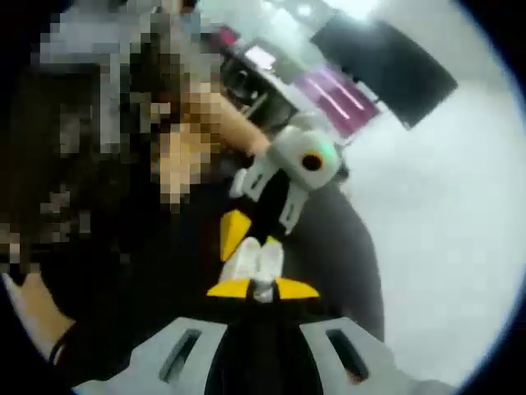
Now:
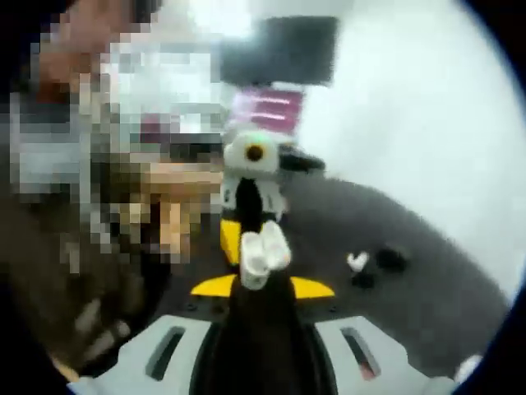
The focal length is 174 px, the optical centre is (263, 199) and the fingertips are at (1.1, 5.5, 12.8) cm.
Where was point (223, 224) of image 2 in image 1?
[235, 213]
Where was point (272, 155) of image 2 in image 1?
[324, 176]
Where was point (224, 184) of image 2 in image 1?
[261, 165]
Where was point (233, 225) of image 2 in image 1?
[244, 220]
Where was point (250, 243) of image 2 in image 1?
[248, 251]
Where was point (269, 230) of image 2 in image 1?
[272, 250]
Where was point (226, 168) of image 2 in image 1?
[273, 149]
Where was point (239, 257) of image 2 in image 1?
[230, 257]
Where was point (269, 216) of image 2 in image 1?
[281, 229]
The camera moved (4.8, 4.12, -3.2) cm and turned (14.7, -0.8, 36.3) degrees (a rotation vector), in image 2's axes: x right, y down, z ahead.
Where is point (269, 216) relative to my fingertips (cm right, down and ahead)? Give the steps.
In image 1: (281, 229)
Lens distortion: small
Corrected for the turn = (281, 229) rotated by (-14.7, 0.8, -36.3) degrees = (314, 256)
Shift in x = 314 - 269 = 45 px
Pixels from centre = 314 - 263 = 51 px
Depth = (focal length * move right - pixels from centre * move ahead) / shift = (174 * 4.8 - 51 * (-3.2)) / 45 = (835.2 - (-163.2)) / 45 = 998.4 / 45 = 22.2 cm
Right of the camera = (x - centre x) * depth / focal length = (269 - 263) * 22.2 / 174 = 0.8 cm
Down from the camera = (y - centre y) * depth / focal length = (216 - 199) * 22.2 / 174 = 2.2 cm
From the fingertips = (right, down, depth) - fingertips = (0.8, 2.2, 22.2) - (1.1, 5.5, 12.8) = (-0.3, -3.3, 9.4) cm
Between the fingers? no
